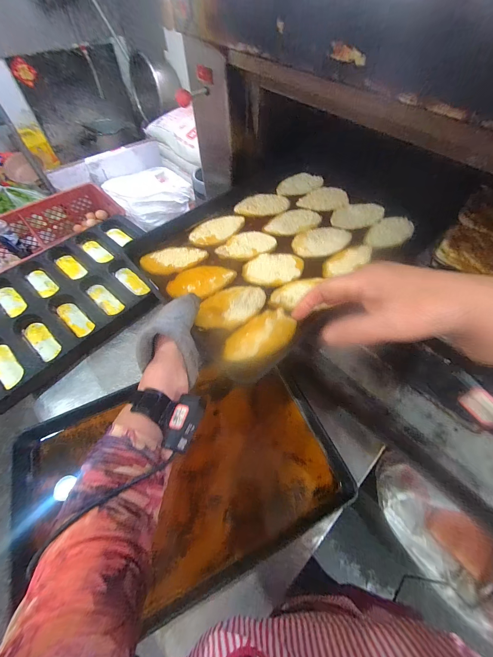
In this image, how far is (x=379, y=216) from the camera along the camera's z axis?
0.619 meters

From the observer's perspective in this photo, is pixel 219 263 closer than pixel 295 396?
Yes

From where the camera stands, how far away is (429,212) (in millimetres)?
666

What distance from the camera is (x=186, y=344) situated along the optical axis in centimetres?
36.8

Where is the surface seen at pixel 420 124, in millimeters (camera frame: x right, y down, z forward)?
(259, -302, 370)

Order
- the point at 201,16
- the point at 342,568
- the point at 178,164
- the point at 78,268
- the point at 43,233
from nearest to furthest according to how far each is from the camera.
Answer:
the point at 201,16 → the point at 78,268 → the point at 342,568 → the point at 43,233 → the point at 178,164

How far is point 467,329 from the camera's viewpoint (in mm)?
184

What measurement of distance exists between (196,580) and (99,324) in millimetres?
603

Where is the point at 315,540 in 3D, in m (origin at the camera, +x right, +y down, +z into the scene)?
(0.131, 0.399, 0.469)

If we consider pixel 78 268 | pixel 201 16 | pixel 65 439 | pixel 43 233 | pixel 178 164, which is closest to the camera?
pixel 201 16

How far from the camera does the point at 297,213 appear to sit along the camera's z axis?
620mm

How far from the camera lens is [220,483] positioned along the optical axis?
20.80 inches

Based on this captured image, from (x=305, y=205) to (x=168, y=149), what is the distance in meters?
1.571

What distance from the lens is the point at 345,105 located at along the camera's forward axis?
435 mm

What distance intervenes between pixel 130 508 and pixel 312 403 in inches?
17.21

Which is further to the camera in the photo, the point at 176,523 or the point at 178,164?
the point at 178,164

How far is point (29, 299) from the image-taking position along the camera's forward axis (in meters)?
0.738

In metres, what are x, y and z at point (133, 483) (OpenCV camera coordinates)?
(-0.124, 0.170, 0.273)

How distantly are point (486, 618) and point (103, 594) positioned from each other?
1198mm

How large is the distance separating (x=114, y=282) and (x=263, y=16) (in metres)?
0.681

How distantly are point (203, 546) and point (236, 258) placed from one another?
1.883 feet

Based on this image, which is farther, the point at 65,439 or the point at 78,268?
the point at 78,268

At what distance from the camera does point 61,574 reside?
0.206 m
